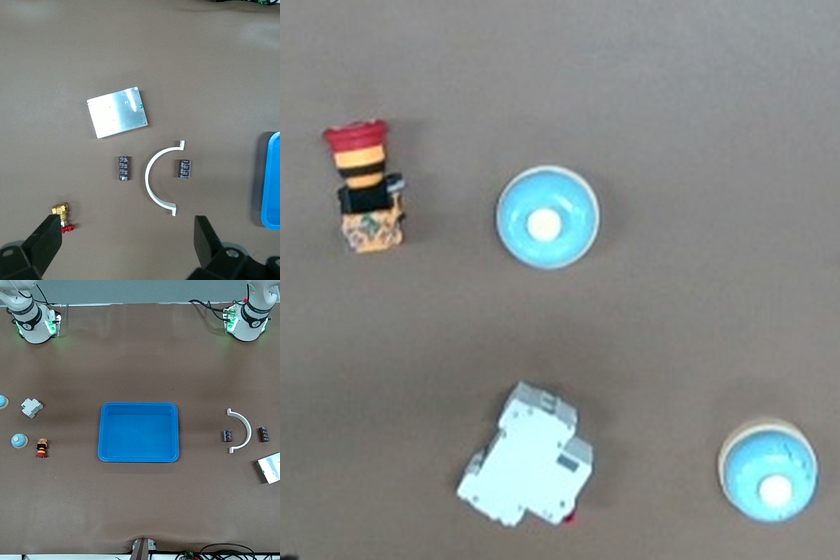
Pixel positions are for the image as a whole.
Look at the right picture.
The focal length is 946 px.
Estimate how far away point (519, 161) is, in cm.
59.3
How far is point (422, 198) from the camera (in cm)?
59.4
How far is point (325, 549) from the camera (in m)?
0.629
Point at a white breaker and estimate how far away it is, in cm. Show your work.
Position in the image: (527, 461)
Edge pixels: (502, 524), (564, 400)
Apparent span = sqrt((564 - 502)**2 + (524 - 400)**2) = 139 px
True span ~ 8.6 cm
Distance from the camera = focal length * true span / apparent span = 946 * 8.6 / 139 = 58.5 cm
